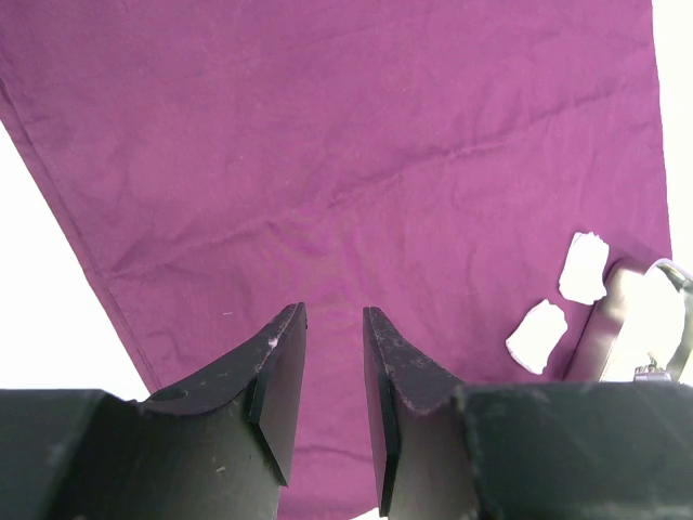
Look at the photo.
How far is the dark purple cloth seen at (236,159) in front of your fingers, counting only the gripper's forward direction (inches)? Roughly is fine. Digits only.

7

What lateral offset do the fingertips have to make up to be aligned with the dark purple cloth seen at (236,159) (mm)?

78 left

